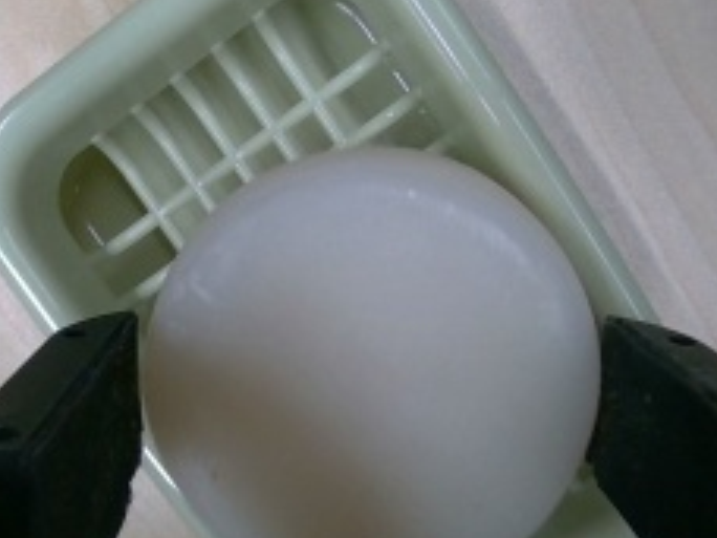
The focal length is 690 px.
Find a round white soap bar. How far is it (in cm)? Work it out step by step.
Location: (369, 379)
Edge pixels: (146, 371), (595, 371)
Apparent size = 595 − 146 = 449 px
Physical size ≈ 5.2 cm
Depth = focal length × physical size / apparent size = 690 × 5.2 / 449 = 8.0 cm
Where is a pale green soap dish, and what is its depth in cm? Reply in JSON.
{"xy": [297, 51], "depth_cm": 12.4}
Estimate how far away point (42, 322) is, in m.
0.12
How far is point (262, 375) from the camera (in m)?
0.08
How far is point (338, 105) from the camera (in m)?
0.13
